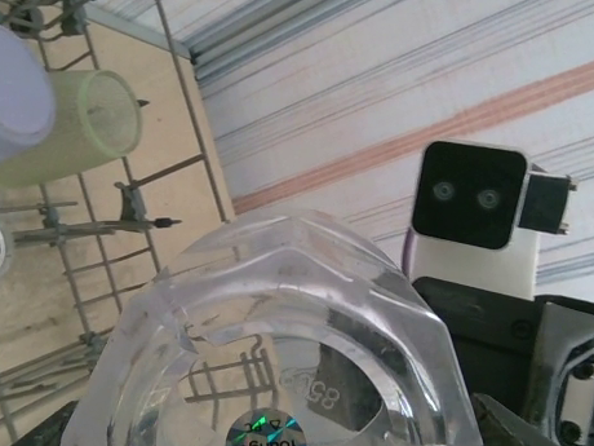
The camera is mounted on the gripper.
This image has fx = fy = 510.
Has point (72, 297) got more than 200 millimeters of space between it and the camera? yes
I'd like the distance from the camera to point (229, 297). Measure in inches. 3.3 inches
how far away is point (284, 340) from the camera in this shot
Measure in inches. 3.4 inches
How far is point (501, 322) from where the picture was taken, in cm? 18.8 centimeters
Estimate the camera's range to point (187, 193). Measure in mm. 664 millimeters
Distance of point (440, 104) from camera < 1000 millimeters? yes
